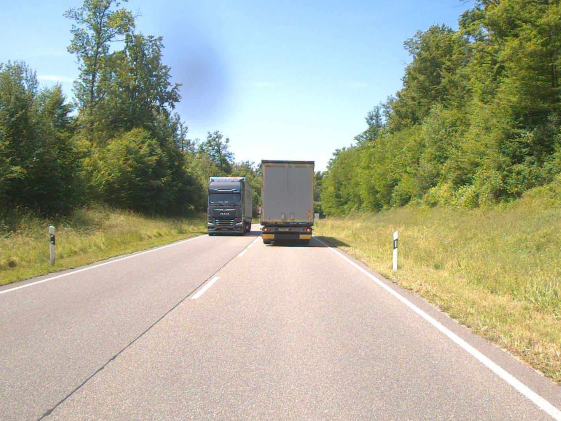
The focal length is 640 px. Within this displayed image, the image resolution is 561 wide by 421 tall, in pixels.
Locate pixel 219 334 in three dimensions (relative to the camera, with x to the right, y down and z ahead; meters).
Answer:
(-0.78, 1.52, 8.29)

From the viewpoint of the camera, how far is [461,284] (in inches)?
559

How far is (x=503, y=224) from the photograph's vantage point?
23.6 metres

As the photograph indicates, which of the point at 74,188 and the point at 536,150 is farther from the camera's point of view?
the point at 74,188

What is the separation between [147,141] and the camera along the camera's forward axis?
67175 mm

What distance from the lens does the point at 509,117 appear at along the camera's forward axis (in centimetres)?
3129

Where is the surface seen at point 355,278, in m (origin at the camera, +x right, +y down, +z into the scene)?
(1.82, 1.58, 15.53)

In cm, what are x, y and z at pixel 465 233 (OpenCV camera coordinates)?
(709, 85, 2437)

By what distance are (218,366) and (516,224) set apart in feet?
59.7

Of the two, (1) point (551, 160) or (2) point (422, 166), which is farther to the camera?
(2) point (422, 166)

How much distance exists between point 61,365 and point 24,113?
84.0ft

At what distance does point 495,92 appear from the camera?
3696 centimetres

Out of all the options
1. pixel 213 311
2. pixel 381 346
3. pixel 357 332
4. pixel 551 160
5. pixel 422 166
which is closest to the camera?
pixel 381 346

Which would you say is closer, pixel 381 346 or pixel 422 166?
pixel 381 346

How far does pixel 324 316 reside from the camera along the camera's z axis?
9.78 m

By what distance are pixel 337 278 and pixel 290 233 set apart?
672 inches

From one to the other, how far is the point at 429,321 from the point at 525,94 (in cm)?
2475

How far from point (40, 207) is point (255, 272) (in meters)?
21.6

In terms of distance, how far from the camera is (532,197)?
24.6m

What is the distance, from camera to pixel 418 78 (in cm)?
7503

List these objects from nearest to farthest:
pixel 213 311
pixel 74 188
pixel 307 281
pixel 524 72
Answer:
pixel 213 311
pixel 307 281
pixel 524 72
pixel 74 188

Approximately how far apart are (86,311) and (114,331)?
1.88 m

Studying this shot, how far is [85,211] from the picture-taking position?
3894 cm
